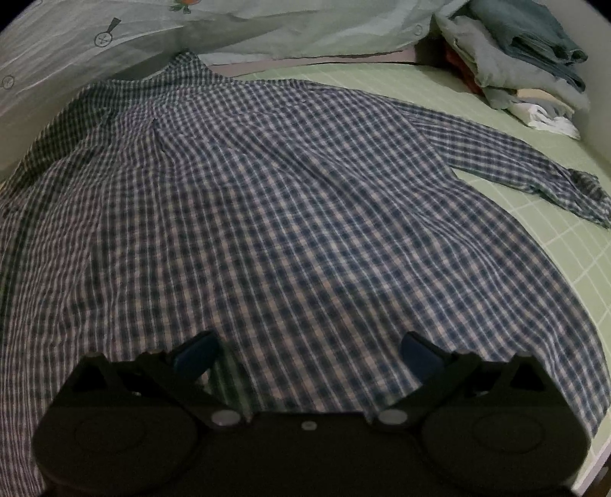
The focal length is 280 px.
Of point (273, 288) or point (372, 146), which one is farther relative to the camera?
point (372, 146)

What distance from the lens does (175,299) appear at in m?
0.165

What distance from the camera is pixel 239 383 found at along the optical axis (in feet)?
0.449

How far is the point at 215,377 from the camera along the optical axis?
0.138m

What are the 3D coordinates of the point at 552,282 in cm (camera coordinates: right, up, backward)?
(17.6, -1.2, -15.4)

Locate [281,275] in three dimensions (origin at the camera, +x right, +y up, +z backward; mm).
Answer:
(-18, -6, -176)

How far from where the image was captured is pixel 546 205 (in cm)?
23.4

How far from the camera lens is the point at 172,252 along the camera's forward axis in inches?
7.23

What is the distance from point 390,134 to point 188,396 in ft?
0.878

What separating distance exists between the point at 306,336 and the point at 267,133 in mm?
189

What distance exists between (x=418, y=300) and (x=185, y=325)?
0.141m

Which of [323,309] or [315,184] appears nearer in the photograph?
[323,309]

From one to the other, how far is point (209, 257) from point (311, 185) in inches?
3.81

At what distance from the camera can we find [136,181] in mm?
220

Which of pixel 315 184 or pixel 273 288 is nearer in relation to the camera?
pixel 273 288

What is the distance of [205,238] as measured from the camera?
0.627ft

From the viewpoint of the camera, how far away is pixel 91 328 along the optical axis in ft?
0.491

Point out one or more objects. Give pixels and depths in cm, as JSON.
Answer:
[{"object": "green bed sheet", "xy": [553, 237], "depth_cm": 20.8}, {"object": "blue-and-white checked shirt", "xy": [286, 210], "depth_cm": 20.6}]
